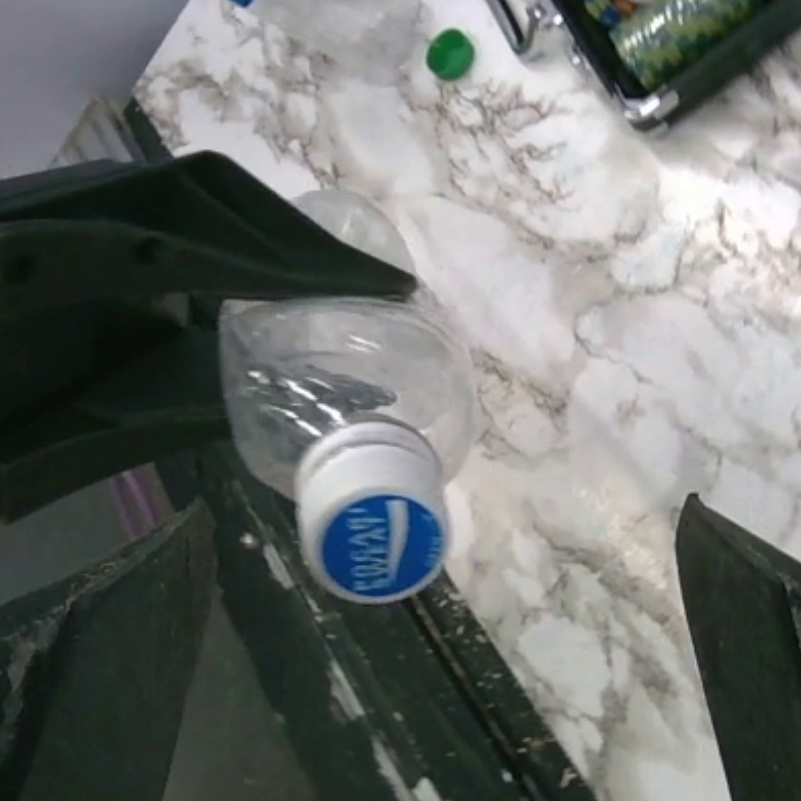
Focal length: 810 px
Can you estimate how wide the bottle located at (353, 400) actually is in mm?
~59 mm

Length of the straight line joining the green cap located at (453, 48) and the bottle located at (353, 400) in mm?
~396 mm

